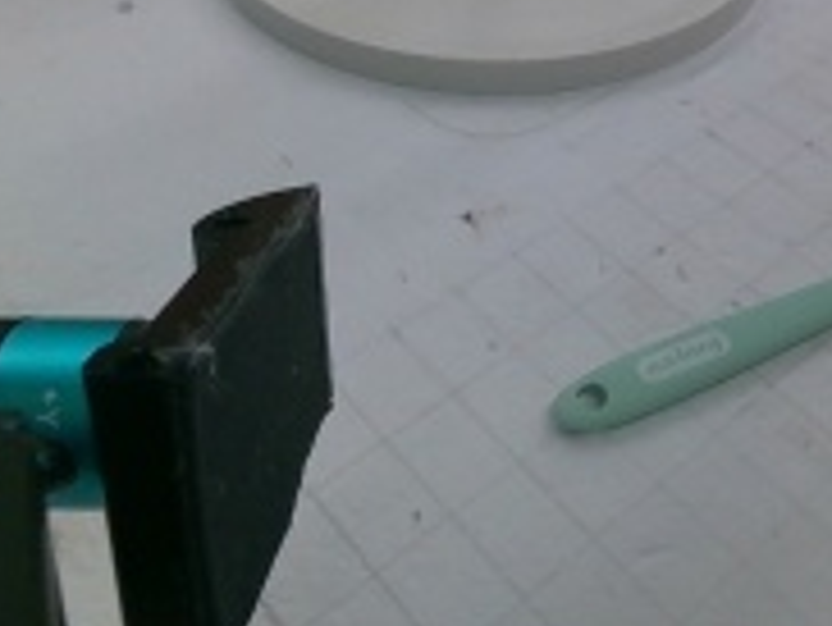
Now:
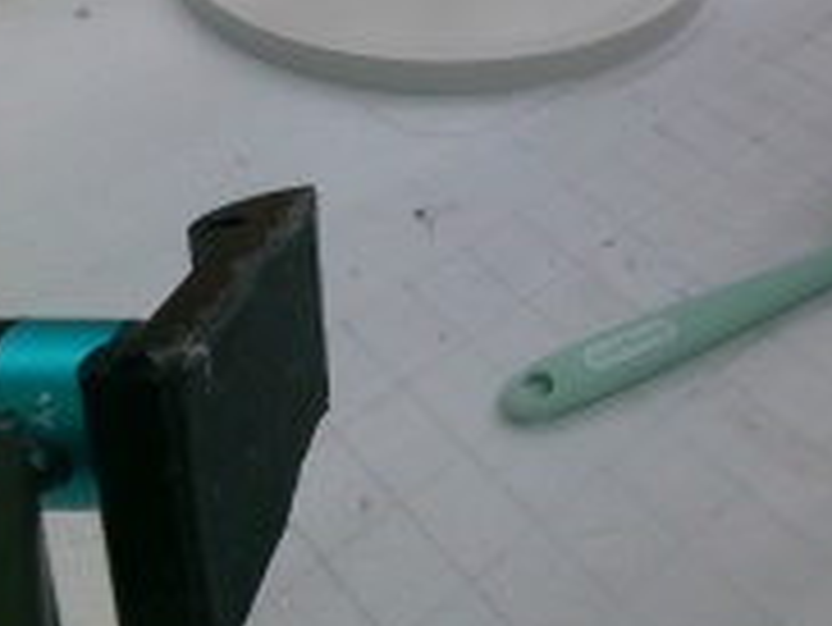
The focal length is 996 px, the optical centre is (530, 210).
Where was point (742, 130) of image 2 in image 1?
[794, 135]
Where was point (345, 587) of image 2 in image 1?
[397, 601]
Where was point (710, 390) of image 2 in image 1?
[765, 405]
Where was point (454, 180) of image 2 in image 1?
[502, 183]
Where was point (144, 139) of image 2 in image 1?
[188, 136]
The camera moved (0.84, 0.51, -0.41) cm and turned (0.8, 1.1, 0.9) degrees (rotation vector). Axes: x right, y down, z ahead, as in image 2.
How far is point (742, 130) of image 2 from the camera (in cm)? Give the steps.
Same point in image 1: (794, 135)
Lens distortion: small
Without the rotation = (794, 135) rotated by (-0.8, -1.1, -0.9) degrees = (772, 145)
Disparity in x = 772 - 742 = 30 px
Pixels from centre = 772 - 530 = 242 px
Depth = (focal length × move right - pixels from centre × move ahead) / disparity = (996 × 0.84 - 242 × (-0.41)) / 30 = (836.64 - (-99.22)) / 30 = 935.86 / 30 = 31.2 cm
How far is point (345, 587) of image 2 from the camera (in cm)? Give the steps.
Same point in image 1: (397, 601)
Lens distortion: small
Without the rotation = (397, 601) rotated by (-0.8, -1.1, -0.9) degrees = (383, 620)
Disparity in x = 383 - 345 = 38 px
Pixels from centre = 383 - 530 = -147 px
Depth = (focal length × move right - pixels from centre × move ahead) / disparity = (996 × 0.84 - (-147) × (-0.41)) / 38 = (836.64 - 60.27) / 38 = 776.37 / 38 = 20.4 cm
